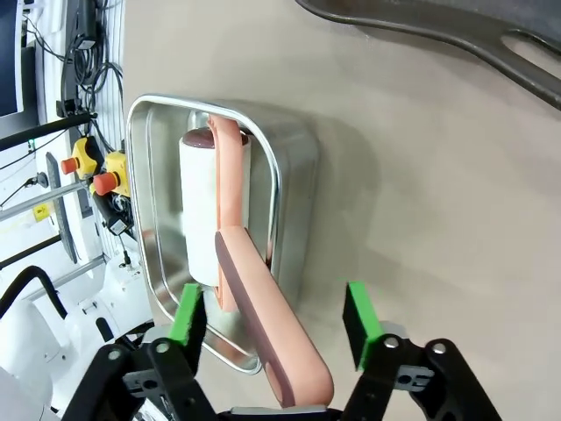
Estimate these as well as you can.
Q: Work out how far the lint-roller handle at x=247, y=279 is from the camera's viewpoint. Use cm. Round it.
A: 14 centimetres
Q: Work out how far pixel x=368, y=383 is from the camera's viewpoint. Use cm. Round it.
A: 8 centimetres
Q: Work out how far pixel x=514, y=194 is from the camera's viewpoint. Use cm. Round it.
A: 12 centimetres
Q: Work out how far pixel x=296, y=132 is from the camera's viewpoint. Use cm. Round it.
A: 16 centimetres
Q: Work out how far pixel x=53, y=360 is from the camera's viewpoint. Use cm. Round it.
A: 47 centimetres
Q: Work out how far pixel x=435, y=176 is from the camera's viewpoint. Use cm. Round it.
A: 15 centimetres
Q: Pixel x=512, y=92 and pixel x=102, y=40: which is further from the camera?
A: Pixel x=102, y=40
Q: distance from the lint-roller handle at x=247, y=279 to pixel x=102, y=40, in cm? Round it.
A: 67 centimetres
